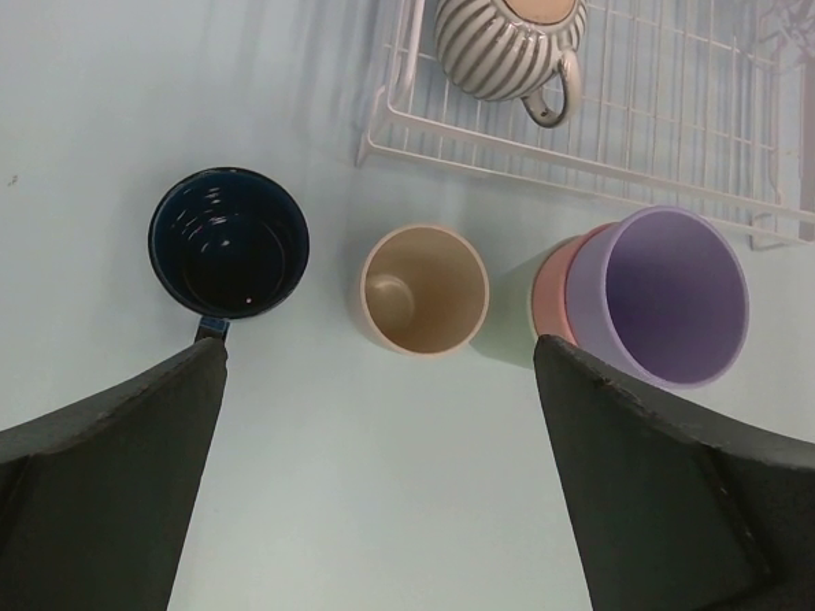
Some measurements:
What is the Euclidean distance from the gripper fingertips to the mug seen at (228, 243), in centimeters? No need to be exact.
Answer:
About 26 cm straight-line.
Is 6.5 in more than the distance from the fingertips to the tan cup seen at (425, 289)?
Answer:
no
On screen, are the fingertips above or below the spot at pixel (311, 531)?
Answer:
The fingertips appear above the spot at pixel (311, 531) in the photo.
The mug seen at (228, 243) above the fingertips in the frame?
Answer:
Yes.
